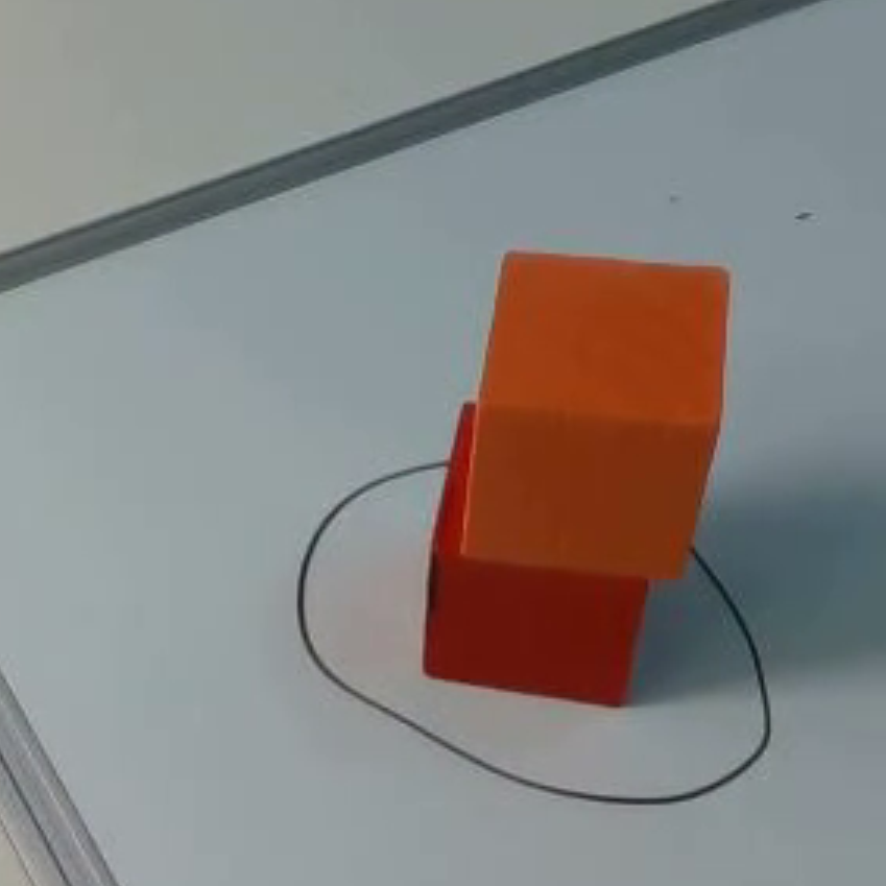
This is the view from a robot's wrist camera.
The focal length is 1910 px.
In the real world, how wide is the orange cube seen at [602, 383]? Give it in centimetres. Answer in JSON.
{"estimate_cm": 4.9}
From this vantage point, how far off is the orange cube seen at [602, 383]? Give it in centimetres. Answer in JSON.
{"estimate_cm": 39.9}
